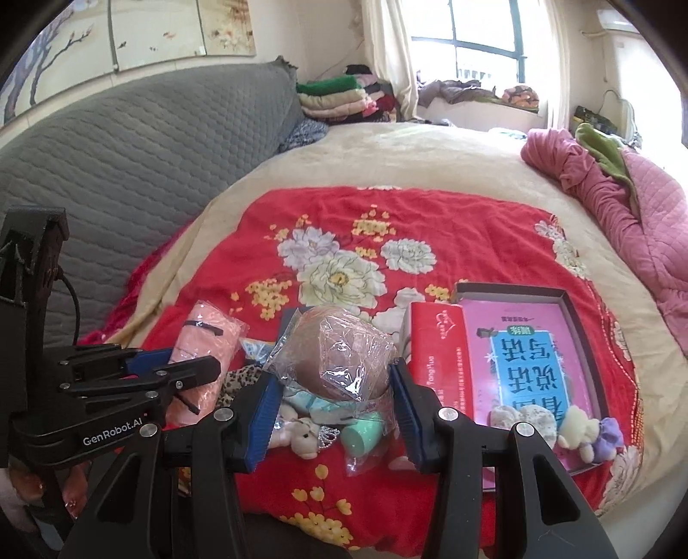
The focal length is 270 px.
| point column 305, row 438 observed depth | 25.3 centimeters |
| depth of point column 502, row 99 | 181.8 centimeters |
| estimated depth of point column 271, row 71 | 119.0 centimeters |
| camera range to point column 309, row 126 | 143.0 centimeters |
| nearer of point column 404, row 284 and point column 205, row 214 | Point column 404, row 284 |
